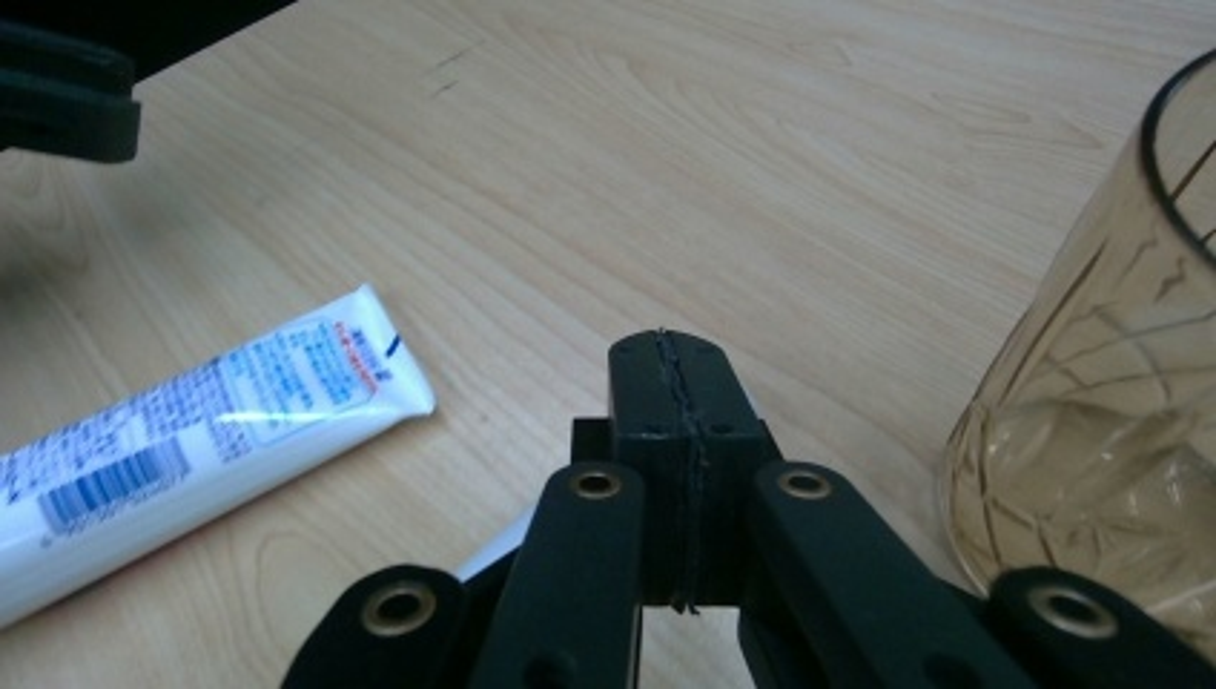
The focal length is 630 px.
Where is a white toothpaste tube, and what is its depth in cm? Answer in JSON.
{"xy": [153, 466], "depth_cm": 16.1}
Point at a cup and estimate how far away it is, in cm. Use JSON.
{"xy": [1082, 440], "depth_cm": 9.7}
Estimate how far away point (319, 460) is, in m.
0.179
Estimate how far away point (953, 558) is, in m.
0.148
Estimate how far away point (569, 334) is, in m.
0.203
